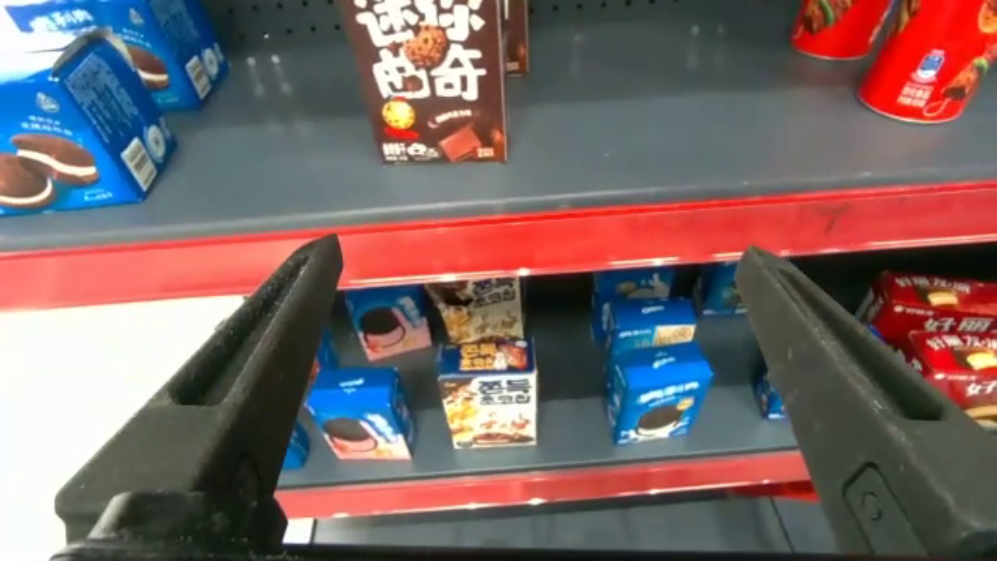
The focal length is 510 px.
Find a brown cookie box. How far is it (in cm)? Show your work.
Location: (427, 45)
Edge pixels: (361, 82), (503, 79)
Size in the image = √((503 - 361)² + (82 - 79)²) = 142 px
True size ≈ 8.9 cm
Depth = focal length · true size / size in the image = 510 · 8.9 / 142 = 32.0 cm
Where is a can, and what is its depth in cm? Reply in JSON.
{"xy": [835, 28], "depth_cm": 43.2}
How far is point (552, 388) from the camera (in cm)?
71.4
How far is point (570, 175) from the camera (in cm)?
34.9
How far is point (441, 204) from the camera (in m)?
0.330
